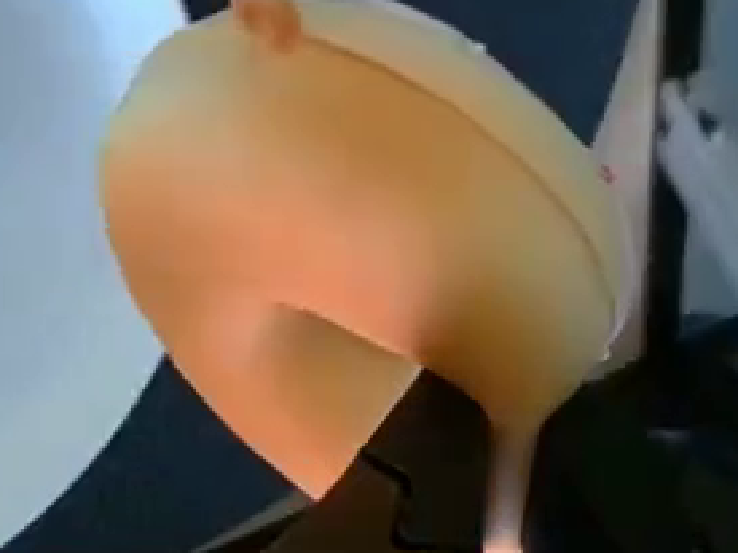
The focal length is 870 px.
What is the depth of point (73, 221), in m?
0.199
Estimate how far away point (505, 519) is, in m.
0.095
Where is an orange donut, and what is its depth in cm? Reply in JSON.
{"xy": [366, 253], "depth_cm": 9.3}
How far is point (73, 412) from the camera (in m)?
0.204
